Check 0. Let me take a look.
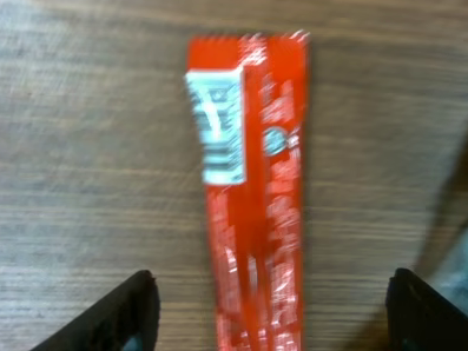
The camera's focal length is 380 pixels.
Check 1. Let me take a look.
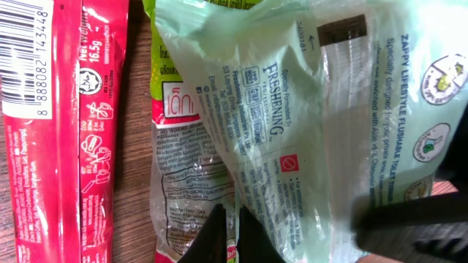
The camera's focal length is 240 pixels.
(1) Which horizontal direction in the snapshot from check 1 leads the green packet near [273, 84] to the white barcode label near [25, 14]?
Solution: left
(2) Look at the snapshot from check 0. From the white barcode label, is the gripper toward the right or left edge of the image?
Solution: right
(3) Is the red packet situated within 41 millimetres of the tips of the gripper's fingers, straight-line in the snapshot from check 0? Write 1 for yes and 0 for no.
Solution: 0
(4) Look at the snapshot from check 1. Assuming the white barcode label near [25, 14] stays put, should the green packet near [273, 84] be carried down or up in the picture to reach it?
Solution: up
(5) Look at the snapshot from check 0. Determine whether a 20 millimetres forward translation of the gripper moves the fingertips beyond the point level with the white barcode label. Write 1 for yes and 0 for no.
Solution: 0
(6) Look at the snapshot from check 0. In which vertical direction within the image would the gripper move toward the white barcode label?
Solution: up
